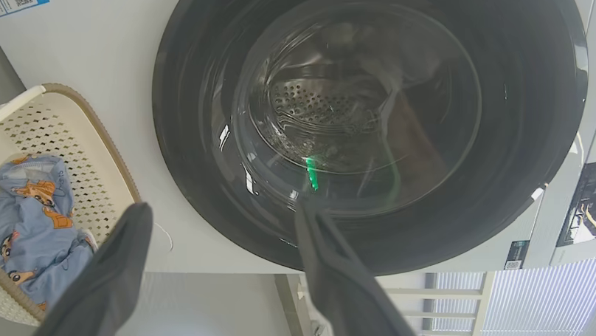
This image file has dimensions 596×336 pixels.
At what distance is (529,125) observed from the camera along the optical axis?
1.420ft

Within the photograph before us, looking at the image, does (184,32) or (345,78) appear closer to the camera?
(184,32)

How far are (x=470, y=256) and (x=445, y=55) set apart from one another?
0.313 meters

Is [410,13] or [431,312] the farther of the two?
[431,312]

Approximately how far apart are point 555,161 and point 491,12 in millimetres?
188

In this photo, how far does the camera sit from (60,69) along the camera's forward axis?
0.430 metres

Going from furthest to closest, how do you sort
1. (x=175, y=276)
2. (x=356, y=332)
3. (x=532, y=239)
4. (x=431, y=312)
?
(x=431, y=312) > (x=175, y=276) > (x=532, y=239) > (x=356, y=332)

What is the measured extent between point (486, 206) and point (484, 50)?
7.56 inches

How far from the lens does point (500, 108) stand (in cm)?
44.1

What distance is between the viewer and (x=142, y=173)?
1.763 feet

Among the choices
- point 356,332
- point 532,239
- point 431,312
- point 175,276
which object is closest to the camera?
point 356,332

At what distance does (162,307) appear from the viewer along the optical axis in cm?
80.6

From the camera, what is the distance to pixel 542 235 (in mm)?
570

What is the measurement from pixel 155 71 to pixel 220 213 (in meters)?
0.221

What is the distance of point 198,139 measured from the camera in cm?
45.1

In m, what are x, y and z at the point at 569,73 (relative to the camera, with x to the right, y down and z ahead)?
(0.254, -0.090, 0.384)

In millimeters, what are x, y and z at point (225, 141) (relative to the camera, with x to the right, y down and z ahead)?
(-94, -34, 469)

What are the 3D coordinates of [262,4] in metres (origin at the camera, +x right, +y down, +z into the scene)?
(-0.034, -0.162, 0.354)

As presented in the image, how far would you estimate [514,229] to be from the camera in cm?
56.2

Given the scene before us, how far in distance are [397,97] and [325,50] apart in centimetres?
11.0

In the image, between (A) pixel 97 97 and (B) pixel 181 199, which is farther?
(B) pixel 181 199

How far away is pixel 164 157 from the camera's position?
1.545ft

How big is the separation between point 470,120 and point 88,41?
467 millimetres
